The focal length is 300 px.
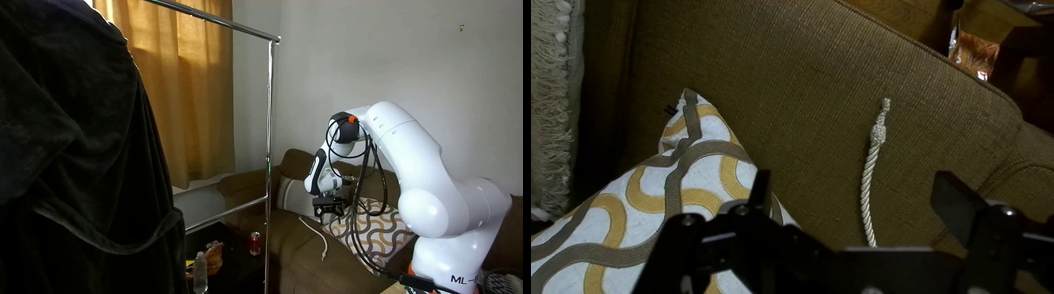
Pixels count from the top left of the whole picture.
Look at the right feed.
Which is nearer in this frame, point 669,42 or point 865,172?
point 865,172

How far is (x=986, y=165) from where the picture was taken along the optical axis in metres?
0.386

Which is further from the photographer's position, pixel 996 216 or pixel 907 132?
pixel 907 132

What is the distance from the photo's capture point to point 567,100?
0.416 metres

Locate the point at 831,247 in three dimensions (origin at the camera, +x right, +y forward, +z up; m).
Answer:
(0.057, 0.465, -0.154)

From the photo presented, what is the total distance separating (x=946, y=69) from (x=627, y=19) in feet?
1.465

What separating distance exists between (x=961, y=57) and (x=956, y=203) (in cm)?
69.0

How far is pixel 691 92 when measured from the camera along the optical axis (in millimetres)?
430

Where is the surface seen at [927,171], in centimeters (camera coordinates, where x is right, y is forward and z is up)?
(17.2, 39.1, -3.0)

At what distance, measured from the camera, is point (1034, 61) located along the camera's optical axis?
720 mm

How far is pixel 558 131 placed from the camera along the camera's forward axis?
0.428 m

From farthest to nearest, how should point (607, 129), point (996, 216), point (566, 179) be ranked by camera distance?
1. point (607, 129)
2. point (566, 179)
3. point (996, 216)

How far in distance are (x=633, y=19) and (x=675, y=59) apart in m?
0.091

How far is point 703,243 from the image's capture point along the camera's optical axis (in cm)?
10.5

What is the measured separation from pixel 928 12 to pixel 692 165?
677 millimetres

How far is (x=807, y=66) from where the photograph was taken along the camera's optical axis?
37.4 cm

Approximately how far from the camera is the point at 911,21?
749 millimetres
